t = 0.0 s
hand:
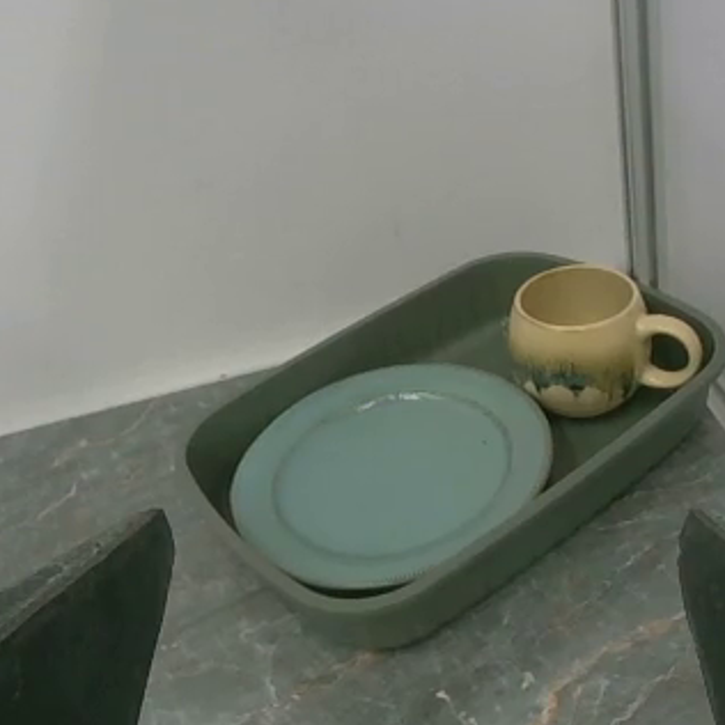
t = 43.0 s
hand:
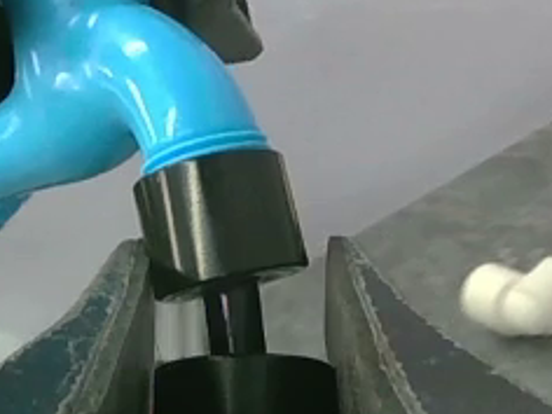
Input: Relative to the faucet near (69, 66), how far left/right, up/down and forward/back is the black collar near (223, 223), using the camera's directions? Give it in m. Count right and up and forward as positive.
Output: 0.025, -0.022, -0.025
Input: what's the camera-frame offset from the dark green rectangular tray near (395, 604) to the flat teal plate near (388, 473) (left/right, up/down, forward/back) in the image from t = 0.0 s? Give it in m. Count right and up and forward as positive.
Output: -0.011, 0.058, 0.141
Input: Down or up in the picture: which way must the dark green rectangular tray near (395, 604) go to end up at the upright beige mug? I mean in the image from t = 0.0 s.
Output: up
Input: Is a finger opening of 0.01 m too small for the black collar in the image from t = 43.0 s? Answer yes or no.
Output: yes
